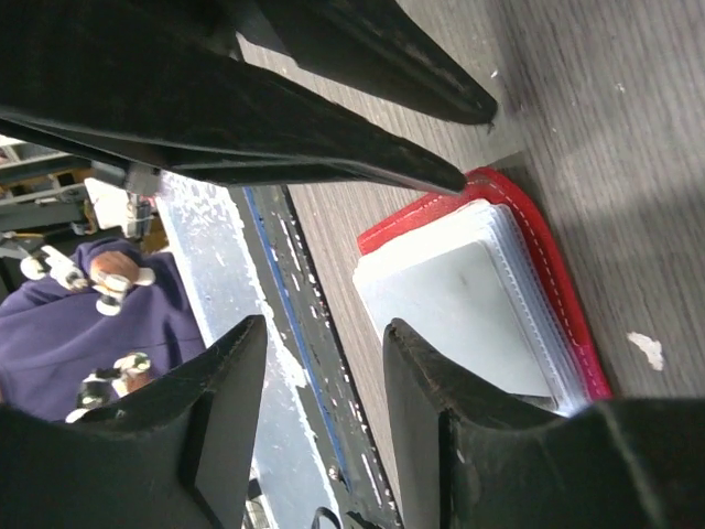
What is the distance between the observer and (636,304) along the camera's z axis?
4.72 inches

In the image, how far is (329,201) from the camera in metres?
0.24

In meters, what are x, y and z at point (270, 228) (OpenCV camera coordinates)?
(-0.059, -0.025, 0.337)

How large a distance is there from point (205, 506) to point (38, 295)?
3.954 feet

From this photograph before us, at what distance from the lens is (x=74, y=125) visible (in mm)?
70

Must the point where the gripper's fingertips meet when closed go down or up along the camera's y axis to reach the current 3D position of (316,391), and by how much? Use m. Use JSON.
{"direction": "down", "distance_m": 0.075}

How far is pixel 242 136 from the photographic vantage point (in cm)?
9.2

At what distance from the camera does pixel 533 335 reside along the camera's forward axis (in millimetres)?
134

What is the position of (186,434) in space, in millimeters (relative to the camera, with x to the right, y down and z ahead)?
(-24, 25, 67)

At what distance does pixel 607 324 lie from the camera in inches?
5.06

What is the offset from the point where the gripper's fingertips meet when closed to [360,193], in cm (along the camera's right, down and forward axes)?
(1.3, -5.2, 6.8)

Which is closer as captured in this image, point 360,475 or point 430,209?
point 430,209

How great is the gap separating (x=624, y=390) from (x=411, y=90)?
98 millimetres

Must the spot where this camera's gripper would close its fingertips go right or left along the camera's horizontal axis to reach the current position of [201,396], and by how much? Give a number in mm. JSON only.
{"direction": "left", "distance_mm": 17}

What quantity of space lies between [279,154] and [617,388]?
10.9 centimetres

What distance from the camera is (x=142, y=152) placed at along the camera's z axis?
0.362 feet

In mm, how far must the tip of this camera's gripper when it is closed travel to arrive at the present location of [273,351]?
283

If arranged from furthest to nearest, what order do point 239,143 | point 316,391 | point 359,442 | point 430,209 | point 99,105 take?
point 316,391, point 359,442, point 430,209, point 239,143, point 99,105

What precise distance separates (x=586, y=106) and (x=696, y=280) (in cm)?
4.6

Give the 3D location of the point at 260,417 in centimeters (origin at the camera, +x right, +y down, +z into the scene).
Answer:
(-11.2, 18.5, 57.0)

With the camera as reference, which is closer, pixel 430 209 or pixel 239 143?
pixel 239 143

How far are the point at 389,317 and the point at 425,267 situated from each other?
43 millimetres

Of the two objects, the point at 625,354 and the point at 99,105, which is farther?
the point at 625,354

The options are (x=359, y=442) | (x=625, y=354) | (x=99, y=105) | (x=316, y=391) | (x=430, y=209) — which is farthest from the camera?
(x=316, y=391)

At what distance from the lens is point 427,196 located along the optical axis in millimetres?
168

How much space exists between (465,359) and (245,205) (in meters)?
0.24

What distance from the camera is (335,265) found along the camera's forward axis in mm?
264
